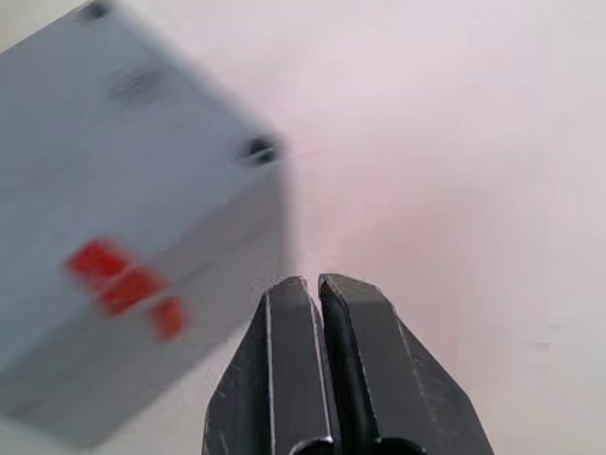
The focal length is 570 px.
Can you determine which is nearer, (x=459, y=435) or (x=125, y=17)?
(x=459, y=435)

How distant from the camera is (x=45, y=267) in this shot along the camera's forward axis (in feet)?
0.347

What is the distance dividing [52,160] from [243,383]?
74mm

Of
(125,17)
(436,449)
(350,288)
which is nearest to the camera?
(436,449)

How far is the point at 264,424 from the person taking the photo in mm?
62

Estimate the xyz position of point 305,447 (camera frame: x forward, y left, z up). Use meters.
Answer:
(0.059, 0.000, -0.024)

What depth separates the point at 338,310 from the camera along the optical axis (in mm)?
80

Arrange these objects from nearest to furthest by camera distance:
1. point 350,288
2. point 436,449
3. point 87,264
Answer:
point 436,449 < point 350,288 < point 87,264

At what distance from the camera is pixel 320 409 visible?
0.206 ft

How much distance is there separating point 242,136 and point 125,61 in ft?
0.121

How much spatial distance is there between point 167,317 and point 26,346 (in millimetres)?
37

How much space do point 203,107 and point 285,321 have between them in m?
0.064

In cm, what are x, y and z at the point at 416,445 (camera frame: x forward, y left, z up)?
(5.9, -1.2, -2.3)

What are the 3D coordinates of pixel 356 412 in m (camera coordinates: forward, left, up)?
(0.065, -0.006, -0.022)

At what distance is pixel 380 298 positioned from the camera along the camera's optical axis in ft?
0.266

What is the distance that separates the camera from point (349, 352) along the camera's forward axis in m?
0.072

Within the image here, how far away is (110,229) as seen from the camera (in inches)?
4.30

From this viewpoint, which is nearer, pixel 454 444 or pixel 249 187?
pixel 454 444

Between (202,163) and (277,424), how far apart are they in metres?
0.068

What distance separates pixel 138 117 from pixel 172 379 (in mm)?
71

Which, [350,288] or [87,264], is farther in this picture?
[87,264]

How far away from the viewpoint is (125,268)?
0.105 meters

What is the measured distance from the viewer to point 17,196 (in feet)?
0.373
